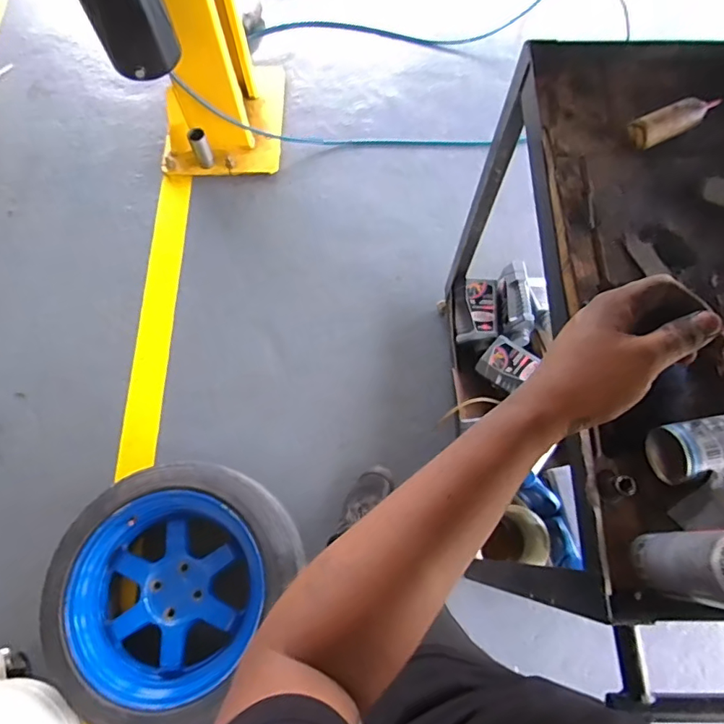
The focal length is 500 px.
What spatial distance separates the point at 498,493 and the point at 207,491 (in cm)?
92.5

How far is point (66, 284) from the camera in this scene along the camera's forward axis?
4.952 feet

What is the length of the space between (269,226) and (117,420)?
0.765 meters

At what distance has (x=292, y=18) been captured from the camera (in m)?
1.994

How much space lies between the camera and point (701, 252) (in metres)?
0.688

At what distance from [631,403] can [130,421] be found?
1.376 m

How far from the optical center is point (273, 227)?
1.641m

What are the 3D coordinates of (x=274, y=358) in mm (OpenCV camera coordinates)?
(-259, -9, 1463)

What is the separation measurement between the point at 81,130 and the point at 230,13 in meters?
0.658

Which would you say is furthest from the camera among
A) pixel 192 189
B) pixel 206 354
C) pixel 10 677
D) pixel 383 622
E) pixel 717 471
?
pixel 192 189

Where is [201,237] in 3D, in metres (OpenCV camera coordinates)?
(-0.517, -0.399, 1.608)

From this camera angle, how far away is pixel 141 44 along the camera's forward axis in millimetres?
1111

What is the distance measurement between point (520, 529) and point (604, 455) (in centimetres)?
72.5

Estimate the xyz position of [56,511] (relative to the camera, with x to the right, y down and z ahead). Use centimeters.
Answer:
(-84.7, 41.8, 136.8)

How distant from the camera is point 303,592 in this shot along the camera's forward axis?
30.2cm

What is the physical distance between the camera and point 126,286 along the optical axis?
60.38 inches

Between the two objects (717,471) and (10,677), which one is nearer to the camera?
(717,471)

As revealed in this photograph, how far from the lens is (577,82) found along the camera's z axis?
768 mm

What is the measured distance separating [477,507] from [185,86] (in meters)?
1.571

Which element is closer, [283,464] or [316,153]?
[283,464]

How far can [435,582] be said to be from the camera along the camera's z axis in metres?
0.315

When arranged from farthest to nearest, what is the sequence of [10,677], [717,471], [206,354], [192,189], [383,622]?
[192,189] → [206,354] → [10,677] → [717,471] → [383,622]

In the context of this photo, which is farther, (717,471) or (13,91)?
(13,91)
